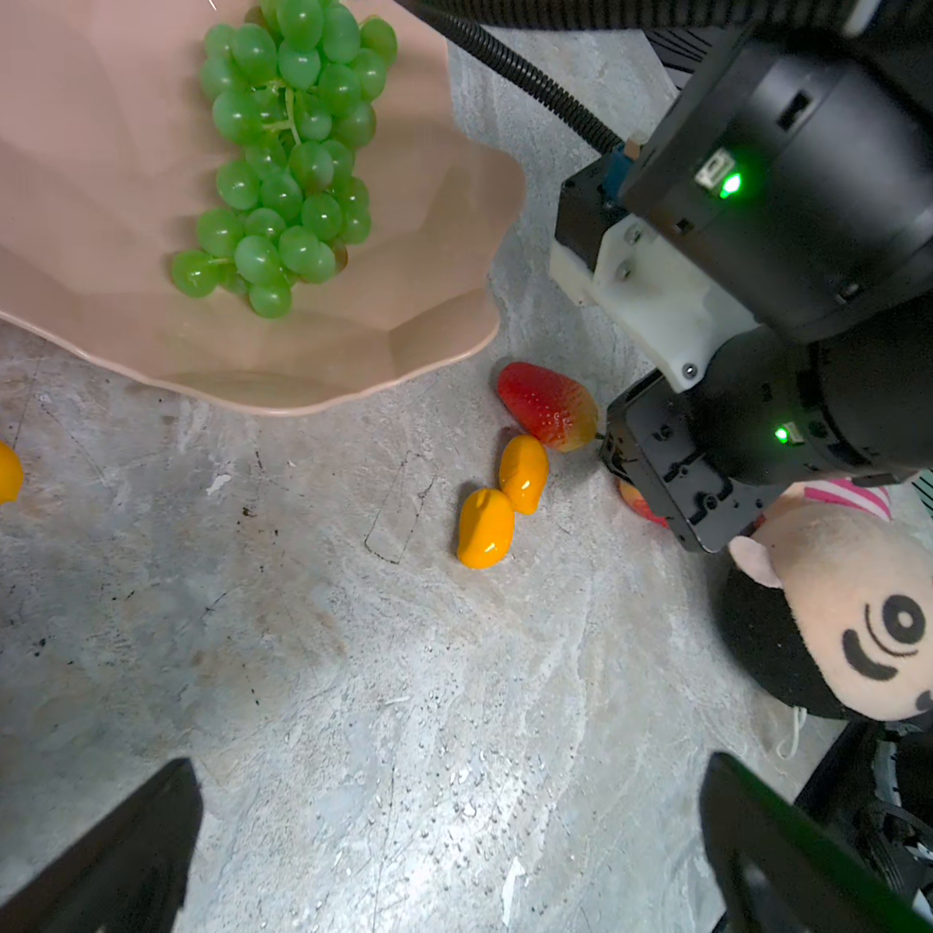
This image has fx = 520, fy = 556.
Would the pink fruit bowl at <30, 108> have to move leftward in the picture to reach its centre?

no

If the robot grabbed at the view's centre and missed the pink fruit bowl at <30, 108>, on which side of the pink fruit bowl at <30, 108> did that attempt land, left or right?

right

